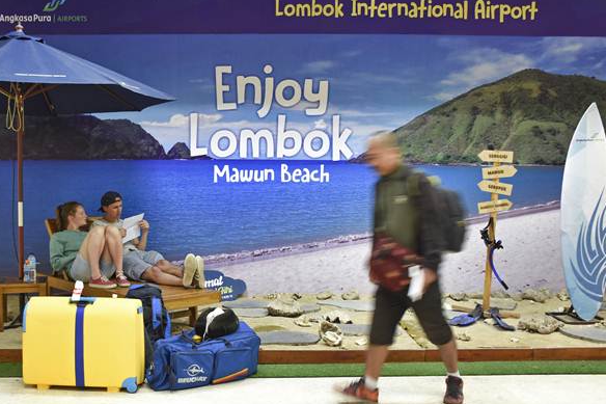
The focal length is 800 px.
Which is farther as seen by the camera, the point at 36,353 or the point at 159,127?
the point at 159,127

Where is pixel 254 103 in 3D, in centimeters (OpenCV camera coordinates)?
(-46, -95, 771)

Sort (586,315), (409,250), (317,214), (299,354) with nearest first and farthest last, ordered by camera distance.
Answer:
(409,250), (299,354), (586,315), (317,214)

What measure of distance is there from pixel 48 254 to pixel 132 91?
2.25 metres

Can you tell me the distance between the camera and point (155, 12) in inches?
299

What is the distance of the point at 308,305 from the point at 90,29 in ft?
10.8

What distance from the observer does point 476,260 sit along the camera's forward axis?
7.93m

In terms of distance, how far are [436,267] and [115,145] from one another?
14.1 ft

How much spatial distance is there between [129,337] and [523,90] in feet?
16.0

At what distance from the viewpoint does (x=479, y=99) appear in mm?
7911

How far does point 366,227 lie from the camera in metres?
7.89

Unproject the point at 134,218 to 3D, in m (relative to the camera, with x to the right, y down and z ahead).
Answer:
(-1.49, 0.15, 7.08)

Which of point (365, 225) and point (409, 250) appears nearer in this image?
point (409, 250)

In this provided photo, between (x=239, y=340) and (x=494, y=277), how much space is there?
11.9 ft

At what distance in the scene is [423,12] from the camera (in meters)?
7.66

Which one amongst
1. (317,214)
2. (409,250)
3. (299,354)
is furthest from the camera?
(317,214)

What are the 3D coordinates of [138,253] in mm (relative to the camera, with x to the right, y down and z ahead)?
(-1388, 438, 6768)

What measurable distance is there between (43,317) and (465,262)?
4.39 metres

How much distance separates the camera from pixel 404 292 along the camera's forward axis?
4429mm

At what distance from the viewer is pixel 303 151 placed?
779 centimetres

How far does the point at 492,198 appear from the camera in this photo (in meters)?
6.78

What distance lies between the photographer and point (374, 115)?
7842 mm
